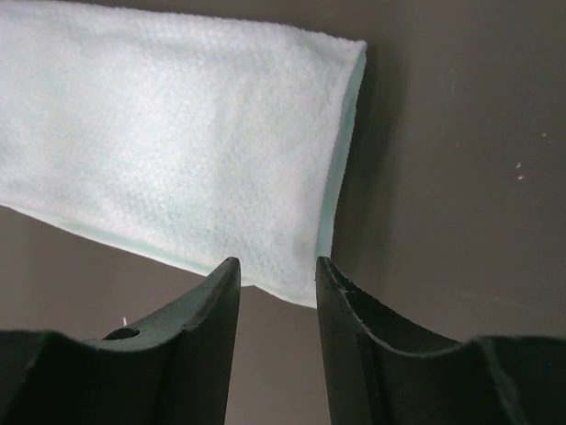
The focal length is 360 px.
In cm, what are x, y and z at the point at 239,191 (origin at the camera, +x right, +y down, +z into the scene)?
(-2.3, -1.1, 19.2)

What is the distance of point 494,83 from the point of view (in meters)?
0.151

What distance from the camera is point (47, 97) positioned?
21.8cm

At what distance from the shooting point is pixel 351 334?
0.251ft

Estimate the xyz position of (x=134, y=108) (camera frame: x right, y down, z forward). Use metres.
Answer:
(-0.081, -0.057, 0.198)

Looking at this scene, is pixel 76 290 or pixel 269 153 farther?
pixel 76 290

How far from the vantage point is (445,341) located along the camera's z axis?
0.070 meters

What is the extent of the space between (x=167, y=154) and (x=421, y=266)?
14.6 cm

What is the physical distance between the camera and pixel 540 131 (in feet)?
0.485

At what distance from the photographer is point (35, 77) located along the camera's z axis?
0.715ft

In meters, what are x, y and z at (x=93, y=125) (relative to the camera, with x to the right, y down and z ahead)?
(-0.110, -0.050, 0.210)

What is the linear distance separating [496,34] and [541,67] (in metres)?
0.023

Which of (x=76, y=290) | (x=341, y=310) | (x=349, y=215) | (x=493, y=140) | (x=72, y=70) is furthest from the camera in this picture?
(x=76, y=290)

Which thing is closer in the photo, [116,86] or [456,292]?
[456,292]

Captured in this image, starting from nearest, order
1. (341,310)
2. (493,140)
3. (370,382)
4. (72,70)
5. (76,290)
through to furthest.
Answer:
(370,382) < (341,310) < (493,140) < (72,70) < (76,290)

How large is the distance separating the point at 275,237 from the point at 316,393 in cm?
9.1

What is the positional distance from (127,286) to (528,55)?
24.8cm

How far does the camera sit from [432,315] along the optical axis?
0.171 m

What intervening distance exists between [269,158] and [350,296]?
9.9 cm

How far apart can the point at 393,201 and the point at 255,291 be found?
0.292 feet

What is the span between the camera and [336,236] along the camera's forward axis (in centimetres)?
18.3

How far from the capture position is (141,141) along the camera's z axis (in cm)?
20.1

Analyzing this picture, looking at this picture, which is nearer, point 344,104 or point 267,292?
point 344,104
